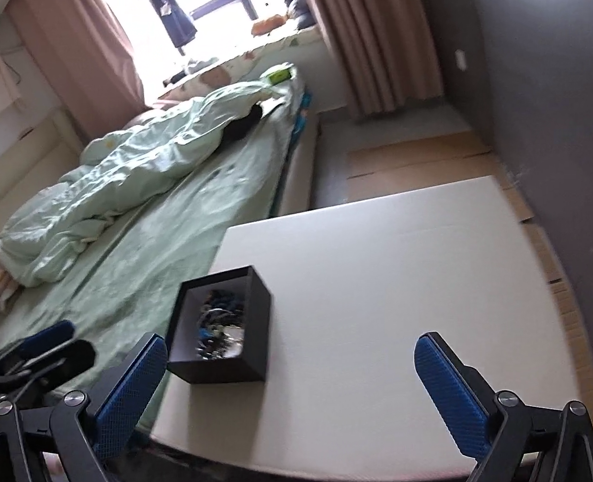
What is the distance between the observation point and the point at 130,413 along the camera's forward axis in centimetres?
7.1

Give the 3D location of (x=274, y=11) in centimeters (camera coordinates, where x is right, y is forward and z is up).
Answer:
(-17.8, 200.1, 200.5)

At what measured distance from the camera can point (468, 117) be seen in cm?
122.8

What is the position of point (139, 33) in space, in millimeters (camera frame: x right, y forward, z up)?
(-1251, 1702, 1701)

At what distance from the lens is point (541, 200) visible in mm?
692

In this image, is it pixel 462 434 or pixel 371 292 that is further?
pixel 371 292

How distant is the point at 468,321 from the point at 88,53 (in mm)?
2410

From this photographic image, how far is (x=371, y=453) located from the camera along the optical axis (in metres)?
0.189

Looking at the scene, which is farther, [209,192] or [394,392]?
[209,192]

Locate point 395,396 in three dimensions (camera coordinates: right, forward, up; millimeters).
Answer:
(87, 221, -134)

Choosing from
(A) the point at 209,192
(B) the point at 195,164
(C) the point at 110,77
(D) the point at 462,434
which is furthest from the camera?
(C) the point at 110,77

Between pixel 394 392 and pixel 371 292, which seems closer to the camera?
pixel 394 392

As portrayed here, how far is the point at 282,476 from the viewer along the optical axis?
197mm

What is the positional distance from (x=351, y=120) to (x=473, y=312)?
67.42 inches

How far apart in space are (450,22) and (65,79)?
2.564 meters

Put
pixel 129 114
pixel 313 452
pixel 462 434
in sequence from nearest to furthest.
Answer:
pixel 462 434 → pixel 313 452 → pixel 129 114

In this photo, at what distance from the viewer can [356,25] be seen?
1231mm

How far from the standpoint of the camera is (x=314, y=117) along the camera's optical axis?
1.651 metres

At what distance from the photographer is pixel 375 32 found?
1.251 metres

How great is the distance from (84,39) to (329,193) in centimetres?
199.3

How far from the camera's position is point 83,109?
170.8 cm

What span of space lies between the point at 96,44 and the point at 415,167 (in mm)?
2102

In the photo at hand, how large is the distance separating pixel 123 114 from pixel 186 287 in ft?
6.688
